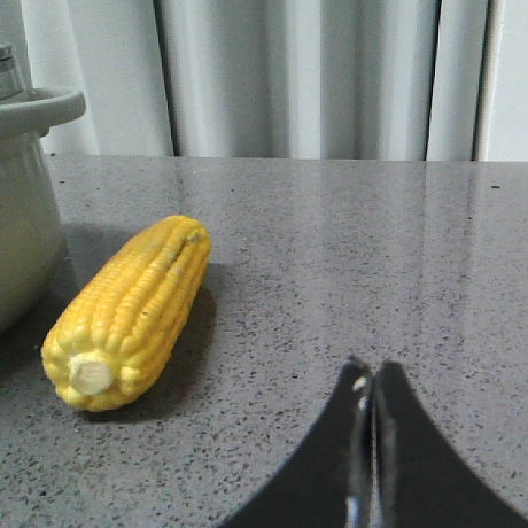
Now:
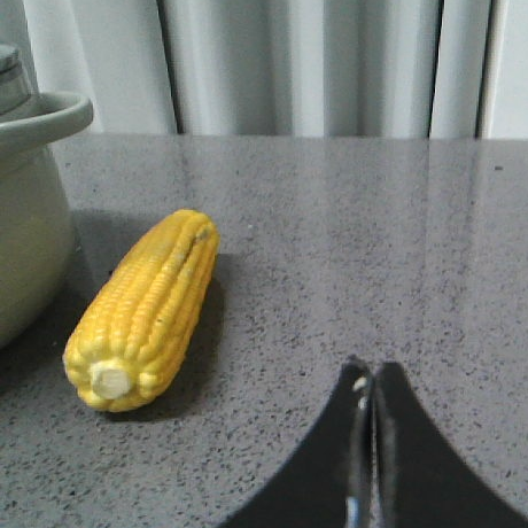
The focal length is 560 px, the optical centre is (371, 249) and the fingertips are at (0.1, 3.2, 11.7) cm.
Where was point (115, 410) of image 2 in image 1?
[95, 409]
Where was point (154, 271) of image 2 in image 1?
[142, 267]
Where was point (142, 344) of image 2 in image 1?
[125, 335]
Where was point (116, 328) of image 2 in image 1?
[99, 319]
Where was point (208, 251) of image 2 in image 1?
[199, 254]
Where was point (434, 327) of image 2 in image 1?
[432, 332]
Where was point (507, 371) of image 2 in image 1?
[510, 374]
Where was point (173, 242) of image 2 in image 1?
[164, 242]
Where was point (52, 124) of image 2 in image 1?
[40, 111]
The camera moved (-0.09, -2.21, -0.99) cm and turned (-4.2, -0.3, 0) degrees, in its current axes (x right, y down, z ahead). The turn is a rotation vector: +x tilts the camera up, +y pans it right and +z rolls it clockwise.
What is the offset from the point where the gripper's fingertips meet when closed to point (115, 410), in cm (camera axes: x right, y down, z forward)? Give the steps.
Same point in image 1: (95, 409)
Lens distortion: small
With the camera's turn undone = (95, 409) rotated by (4.2, 0.3, 0) degrees = (104, 365)
Disparity in y = 365 − 410 = -45 px
Pixels from centre = 365 − 249 = 116 px
Depth = (focal length × move down − pixels from centre × move ahead) / disparity = (560 × (-2.21) − 116 × (-0.99)) / (-45) = (-1237.6 − (-114.84)) / (-45) = -1122.76 / (-45) = 25.0 cm
Right of the camera = (x − centre x) × depth / focal length = (115 − 371) × 25.0 / 560 = -11.4 cm
Down from the camera = (y − centre y) × depth / focal length = (410 − 249) × 25.0 / 560 = 7.2 cm
Offset = (right, down, depth) − fingertips = (-11.4, 7.2, 25.0) − (0.1, 3.2, 11.7) = (-11.5, 4.0, 13.3) cm
Between the fingers? no
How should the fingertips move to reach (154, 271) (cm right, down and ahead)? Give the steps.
Same point in image 1: (142, 267)
Lens distortion: small
With the camera's turn undone = (142, 267) rotated by (4.2, 0.3, 0) degrees = (145, 226)
Disparity in y = 226 − 271 = -45 px
Pixels from centre = 226 − 249 = -23 px
Depth = (focal length × move down − pixels from centre × move ahead) / disparity = (560 × (-2.21) − (-23) × (-0.99)) / (-45) = (-1237.6 − 22.77) / (-45) = -1260.37 / (-45) = 28.0 cm
Right of the camera = (x − centre x) × depth / focal length = (154 − 371) × 28.0 / 560 = -10.8 cm
Down from the camera = (y − centre y) × depth / focal length = (271 − 249) × 28.0 / 560 = 1.1 cm
Offset = (right, down, depth) − fingertips = (-10.8, 1.1, 28.0) − (0.1, 3.2, 11.7) = (-10.9, -2.1, 16.3) cm
Between the fingers? no
